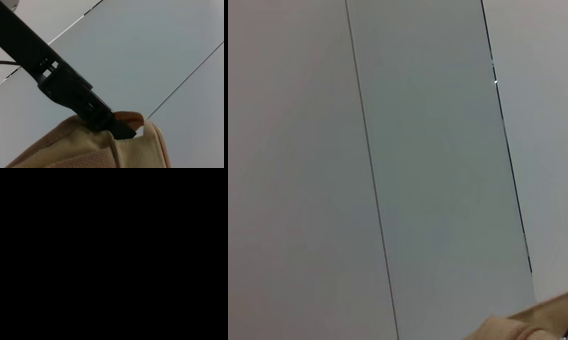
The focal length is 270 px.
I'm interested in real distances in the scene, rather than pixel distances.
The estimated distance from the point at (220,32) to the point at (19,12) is 0.495 m.
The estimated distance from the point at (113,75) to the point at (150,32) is 0.154 m.
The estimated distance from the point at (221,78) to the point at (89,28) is 0.389 m.
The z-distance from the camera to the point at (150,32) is 0.675 m.
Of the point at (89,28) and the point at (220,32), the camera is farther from the point at (89,28).
